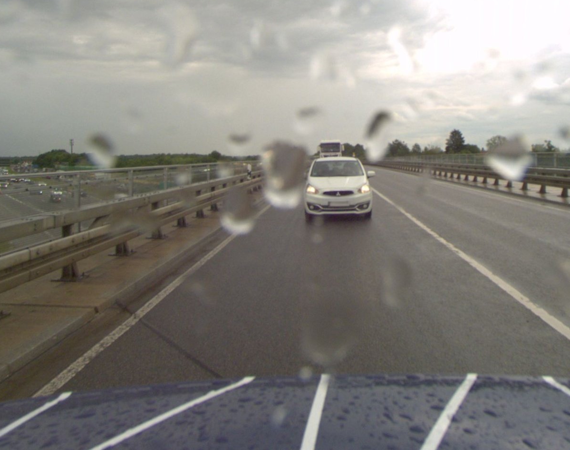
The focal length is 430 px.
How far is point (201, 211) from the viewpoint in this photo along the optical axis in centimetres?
986

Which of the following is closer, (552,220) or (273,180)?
(552,220)

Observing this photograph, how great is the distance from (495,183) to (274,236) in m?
14.2

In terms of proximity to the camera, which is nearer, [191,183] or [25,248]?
[25,248]

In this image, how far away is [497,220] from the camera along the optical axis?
983 centimetres

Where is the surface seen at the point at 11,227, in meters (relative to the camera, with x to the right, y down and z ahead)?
(-3.47, -0.01, 6.01)

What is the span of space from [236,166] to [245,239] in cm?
1069

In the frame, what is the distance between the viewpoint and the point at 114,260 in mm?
6926

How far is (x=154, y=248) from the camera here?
8.02 m

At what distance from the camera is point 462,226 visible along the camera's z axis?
30.1 ft

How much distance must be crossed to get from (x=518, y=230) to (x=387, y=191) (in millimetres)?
10040

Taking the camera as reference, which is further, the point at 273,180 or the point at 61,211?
the point at 273,180

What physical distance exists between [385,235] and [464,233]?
159cm

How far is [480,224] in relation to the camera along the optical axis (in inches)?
376

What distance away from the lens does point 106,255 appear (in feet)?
19.2

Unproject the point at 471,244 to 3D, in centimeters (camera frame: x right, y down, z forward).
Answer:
(331, 36, 748)

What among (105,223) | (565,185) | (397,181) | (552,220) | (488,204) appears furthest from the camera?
(397,181)

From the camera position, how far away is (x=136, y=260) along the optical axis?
7208 mm

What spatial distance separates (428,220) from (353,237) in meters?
2.66

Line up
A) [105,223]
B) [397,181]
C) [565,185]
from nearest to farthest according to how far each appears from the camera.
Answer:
[105,223]
[565,185]
[397,181]

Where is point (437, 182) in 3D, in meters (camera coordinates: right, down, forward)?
(8.16, -2.21, 22.27)

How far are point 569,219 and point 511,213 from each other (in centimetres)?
139

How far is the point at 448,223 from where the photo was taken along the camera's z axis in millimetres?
9738
